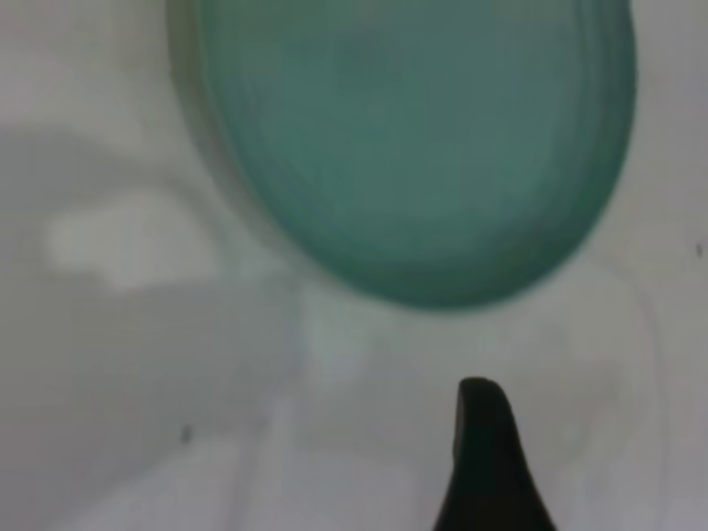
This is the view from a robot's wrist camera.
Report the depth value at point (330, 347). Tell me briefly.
Depth: 26.8 centimeters.

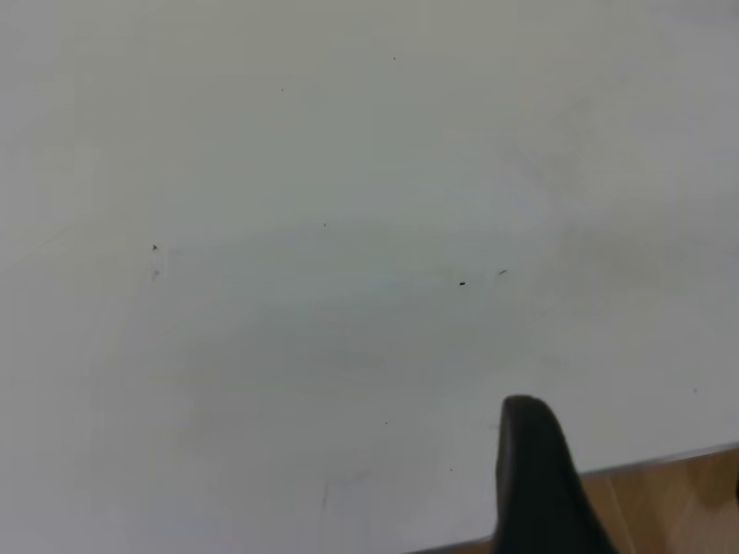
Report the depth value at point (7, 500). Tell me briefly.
Depth: 41.4 centimeters.

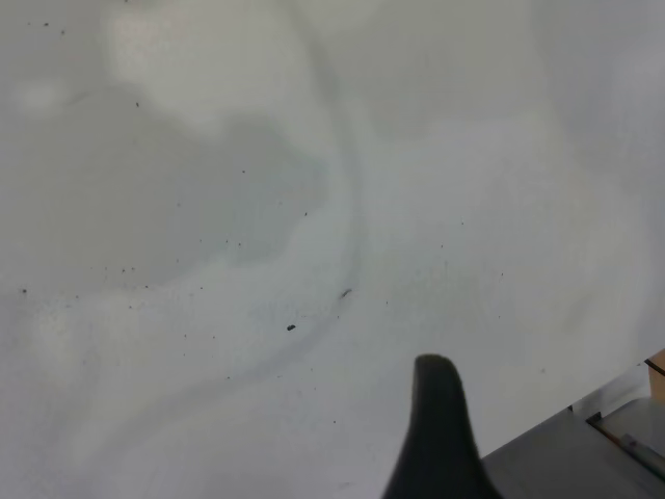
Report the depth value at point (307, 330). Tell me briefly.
Depth: 28.8 centimeters.

